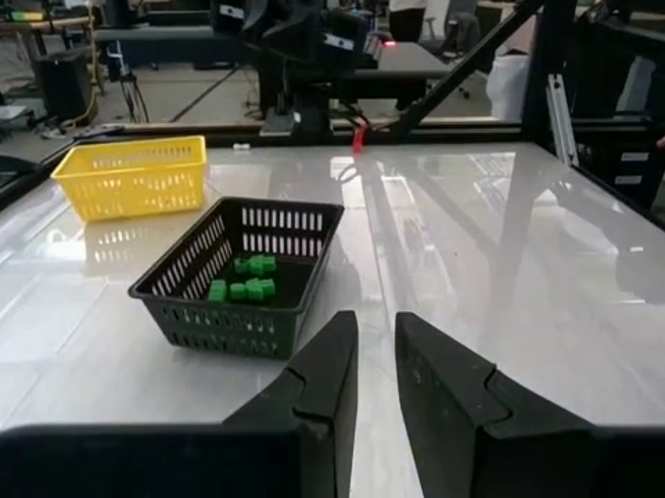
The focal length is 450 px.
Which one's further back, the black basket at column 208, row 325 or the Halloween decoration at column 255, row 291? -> The Halloween decoration.
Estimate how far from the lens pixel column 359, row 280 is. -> 15.2in.
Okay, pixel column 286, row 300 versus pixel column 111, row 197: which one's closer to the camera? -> Pixel column 286, row 300.
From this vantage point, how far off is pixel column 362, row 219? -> 19.1in.
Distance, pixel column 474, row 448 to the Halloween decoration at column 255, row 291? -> 11.8in.
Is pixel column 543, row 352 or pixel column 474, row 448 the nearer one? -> Pixel column 474, row 448.
